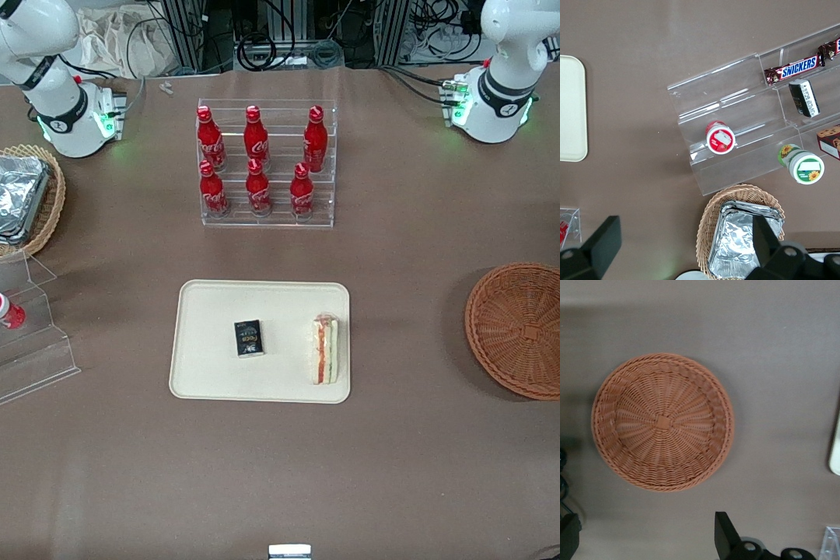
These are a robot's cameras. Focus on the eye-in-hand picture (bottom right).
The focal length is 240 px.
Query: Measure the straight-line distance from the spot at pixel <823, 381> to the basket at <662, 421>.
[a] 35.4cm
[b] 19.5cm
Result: a
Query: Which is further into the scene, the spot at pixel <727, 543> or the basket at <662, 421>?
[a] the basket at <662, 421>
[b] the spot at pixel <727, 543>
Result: a
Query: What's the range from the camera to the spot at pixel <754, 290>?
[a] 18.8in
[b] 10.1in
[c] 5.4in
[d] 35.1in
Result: a
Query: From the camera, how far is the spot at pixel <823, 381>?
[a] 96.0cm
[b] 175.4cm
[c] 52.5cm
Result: c
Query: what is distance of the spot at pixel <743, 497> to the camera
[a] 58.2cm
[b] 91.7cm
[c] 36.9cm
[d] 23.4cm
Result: a
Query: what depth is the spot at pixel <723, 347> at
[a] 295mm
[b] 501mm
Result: b
